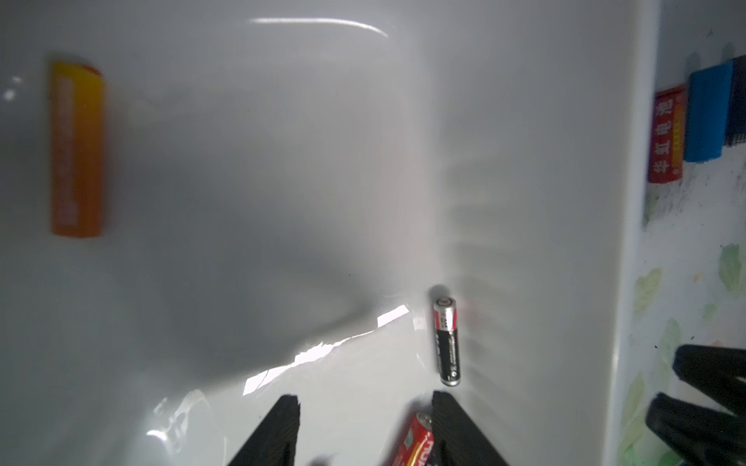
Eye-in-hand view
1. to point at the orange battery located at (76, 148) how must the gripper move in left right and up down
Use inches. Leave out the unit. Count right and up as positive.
(-3.2, 3.1)
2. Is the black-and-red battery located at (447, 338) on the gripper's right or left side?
right
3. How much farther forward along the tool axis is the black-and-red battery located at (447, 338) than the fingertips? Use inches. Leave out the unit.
1.2
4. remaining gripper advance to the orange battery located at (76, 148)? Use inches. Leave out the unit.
0.6
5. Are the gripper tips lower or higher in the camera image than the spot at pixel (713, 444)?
higher
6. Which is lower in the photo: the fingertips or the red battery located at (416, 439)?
the red battery located at (416, 439)
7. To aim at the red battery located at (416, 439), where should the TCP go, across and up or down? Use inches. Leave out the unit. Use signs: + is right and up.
(1.0, -2.1)
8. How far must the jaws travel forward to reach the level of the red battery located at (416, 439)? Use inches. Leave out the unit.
0.6
